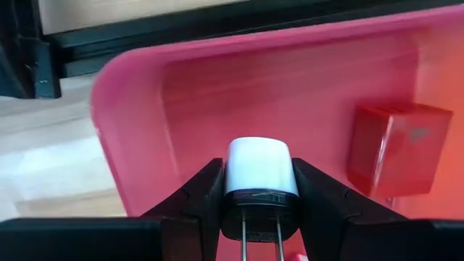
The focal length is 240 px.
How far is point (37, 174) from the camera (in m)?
0.143
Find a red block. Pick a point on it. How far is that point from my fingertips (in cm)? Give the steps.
Where the fingertips would meet: pixel (255, 173), depth ~ 11.0 cm
Red block: pixel (395, 146), depth ~ 13.7 cm
Ahead = object depth - fingertip depth = 13.7 - 11.0 = 2.7 cm
Right of the fingertips ~ 8.5 cm
Down from the fingertips ~ -1.1 cm
Distance = sqrt(ahead**2 + right**2 + down**2) = sqrt(2.7**2 + 8.5**2 + (-1.1)**2) = 9.0 cm
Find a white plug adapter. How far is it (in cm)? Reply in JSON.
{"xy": [259, 168], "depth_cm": 8.7}
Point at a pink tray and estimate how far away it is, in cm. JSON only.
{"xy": [138, 102], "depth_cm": 13.4}
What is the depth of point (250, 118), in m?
0.147
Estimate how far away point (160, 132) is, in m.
0.143
